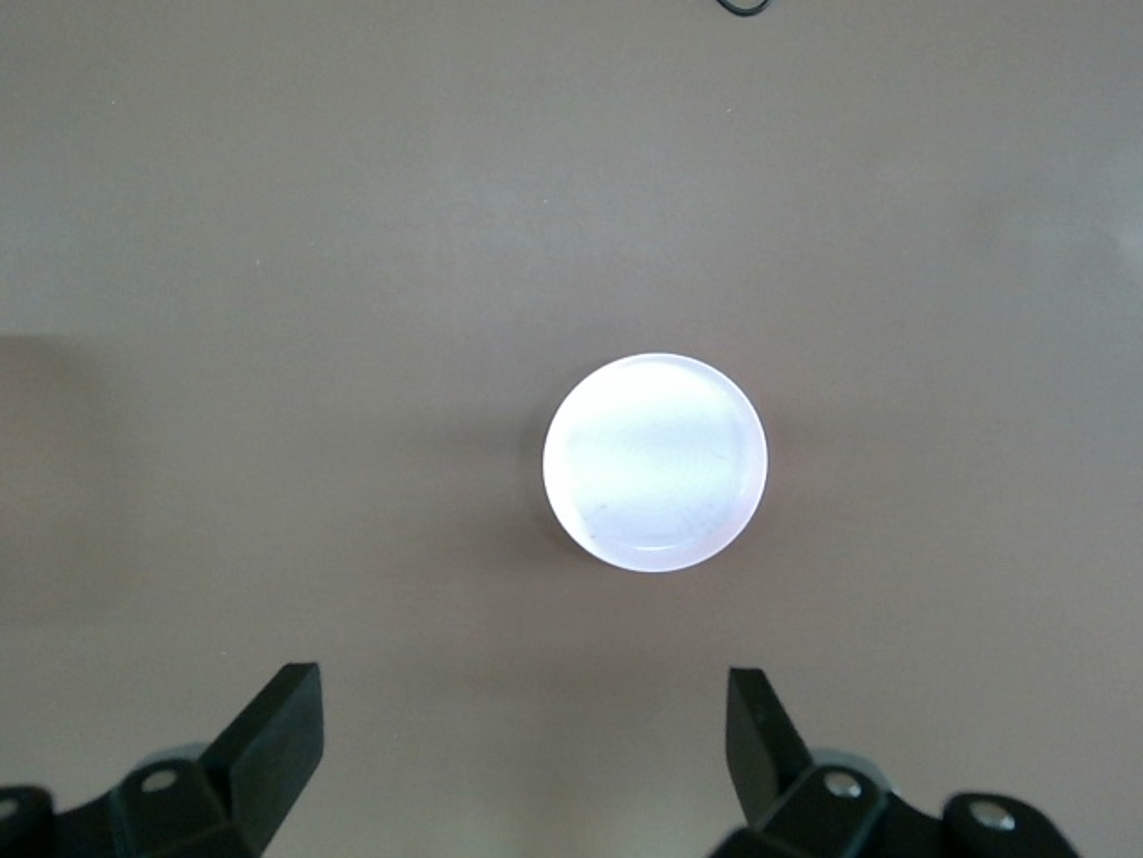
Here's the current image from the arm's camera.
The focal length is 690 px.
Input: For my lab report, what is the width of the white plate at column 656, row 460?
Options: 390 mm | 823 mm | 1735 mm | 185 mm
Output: 185 mm
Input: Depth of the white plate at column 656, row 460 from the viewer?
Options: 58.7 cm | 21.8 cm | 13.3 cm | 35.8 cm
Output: 58.7 cm
